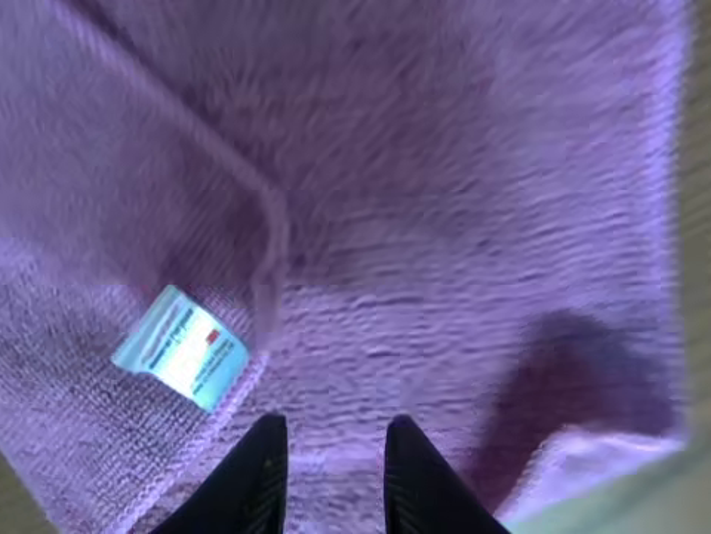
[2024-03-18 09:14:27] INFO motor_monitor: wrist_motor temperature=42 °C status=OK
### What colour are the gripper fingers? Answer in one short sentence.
The gripper fingers are black.

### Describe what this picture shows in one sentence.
A purple cloth with a small printed white tag lies partly folded on a surface, with two dark gripper fingers at the bottom edge of the view.

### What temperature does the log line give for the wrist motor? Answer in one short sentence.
The wrist motor temperature is 42 °C.

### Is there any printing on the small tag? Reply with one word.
Yes

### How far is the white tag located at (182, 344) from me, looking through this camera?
About 12.5 centimetres from the camera.

